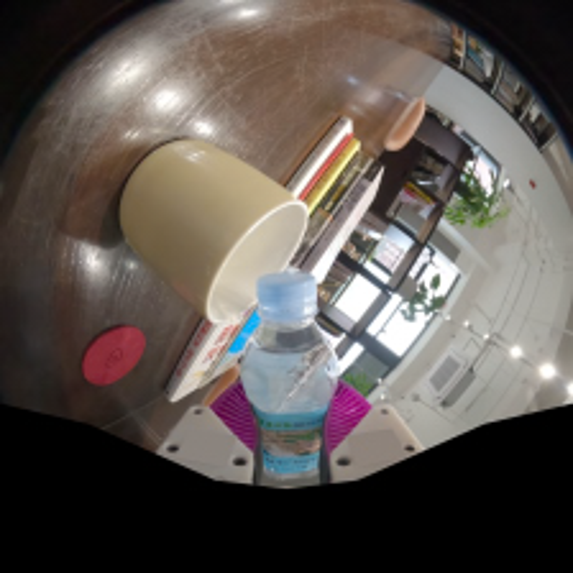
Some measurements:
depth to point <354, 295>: 5.45 m.
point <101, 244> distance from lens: 0.10 m.
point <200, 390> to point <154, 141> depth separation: 0.49 m.
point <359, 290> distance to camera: 5.41 m.
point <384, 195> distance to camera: 1.29 m.
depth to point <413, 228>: 5.09 m.
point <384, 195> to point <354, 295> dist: 4.37 m.
